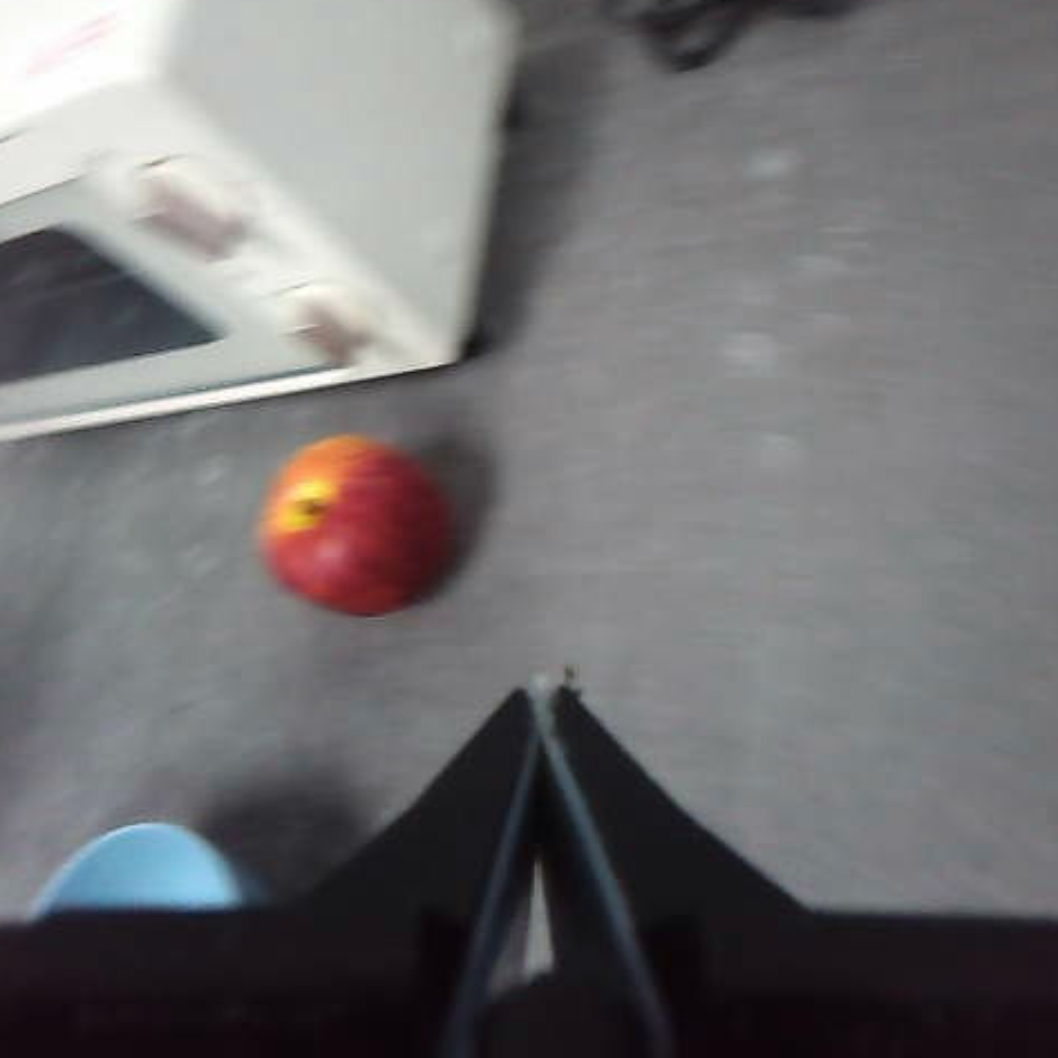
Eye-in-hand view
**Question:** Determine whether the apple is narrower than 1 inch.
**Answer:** no

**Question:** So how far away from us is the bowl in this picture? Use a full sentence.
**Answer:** From where the picture was taken, the bowl is about 16.0 inches away.

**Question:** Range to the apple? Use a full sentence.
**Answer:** In camera coordinates, the apple has a depth of 15.4 inches.

